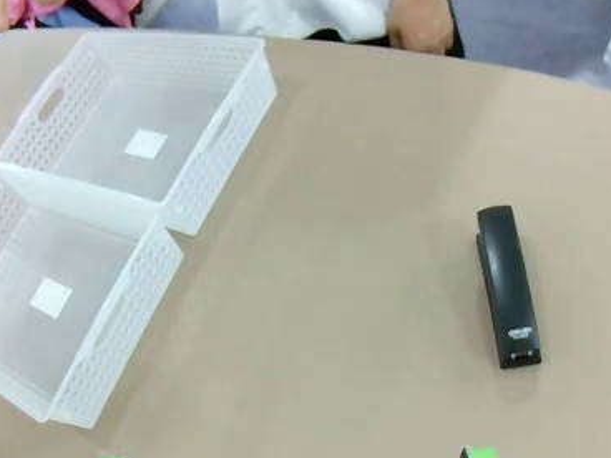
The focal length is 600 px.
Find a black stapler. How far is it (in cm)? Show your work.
Location: (507, 289)
Edges: (492, 206), (522, 366)
Span in pixels = sqrt((522 - 492)^2 + (366 - 206)^2) = 163 px
Actual span ≈ 12.2 cm
Depth = focal length * actual span / span in pixels = 600 * 12.2 / 163 = 44.9 cm
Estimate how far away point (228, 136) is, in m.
0.58
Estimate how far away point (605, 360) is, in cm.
41.5
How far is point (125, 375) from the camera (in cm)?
55.3
